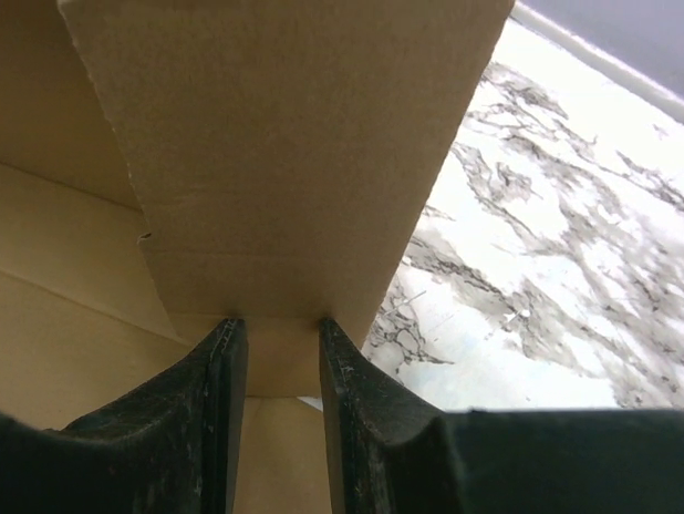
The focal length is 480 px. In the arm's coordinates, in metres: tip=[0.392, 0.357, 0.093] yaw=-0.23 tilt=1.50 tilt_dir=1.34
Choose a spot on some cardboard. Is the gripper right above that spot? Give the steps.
Cardboard: at (283, 104)
Where the gripper would land: (281, 329)
Offset right in the image ~ -0.004 m
Offset up in the image ~ -0.004 m
Image right, in the arm's axes = (cos(yaw), sin(yaw)) = (cos(-0.23), sin(-0.23)) = (0.974, -0.228)
Image up, in the arm's axes = (-sin(yaw), cos(yaw)) = (0.228, 0.974)
Move = offset right * image right + offset up * image up = -0.004 * (0.974, -0.228) + (-0.004) * (0.228, 0.974) = (-0.005, -0.003) m
Target = tip + move = (0.392, 0.357) + (-0.005, -0.003) = (0.387, 0.354) m
Distance to move = sqrt((-0.005)**2 + (-0.003)**2) = 0.006 m
Lined up (within 0.02 m)? 0.006 < 0.02, so yes
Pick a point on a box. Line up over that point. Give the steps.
Box: at (42, 257)
Where the gripper would land: (281, 329)
Offset right in the image ~ -0.121 m
Offset up in the image ~ 0.077 m
Image right, in the arm's axes = (cos(yaw), sin(yaw)) = (cos(-0.23), sin(-0.23)) = (0.974, -0.228)
Image up, in the arm's axes = (-sin(yaw), cos(yaw)) = (0.228, 0.974)
Move = offset right * image right + offset up * image up = -0.121 * (0.974, -0.228) + 0.077 * (0.228, 0.974) = (-0.100, 0.103) m
Target = tip + move = (0.392, 0.357) + (-0.100, 0.103) = (0.292, 0.460) m
Distance to move = sqrt((-0.100)**2 + 0.103**2) = 0.144 m
Lined up before moving (within 0.02 m)? 0.144 >= 0.02, so no
